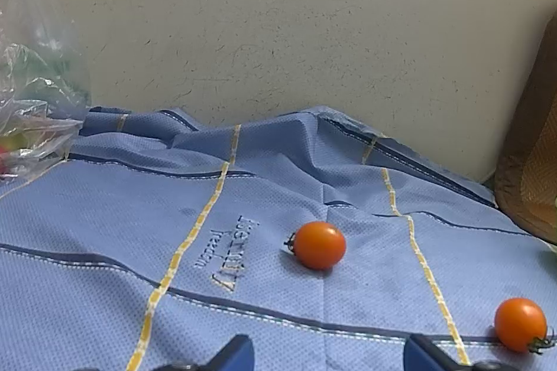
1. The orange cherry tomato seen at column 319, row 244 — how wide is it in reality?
Approximately 3.0 centimetres.
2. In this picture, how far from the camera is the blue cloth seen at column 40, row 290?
Approximately 18.7 centimetres.
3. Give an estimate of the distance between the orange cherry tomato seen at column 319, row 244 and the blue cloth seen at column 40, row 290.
Approximately 15.8 centimetres.
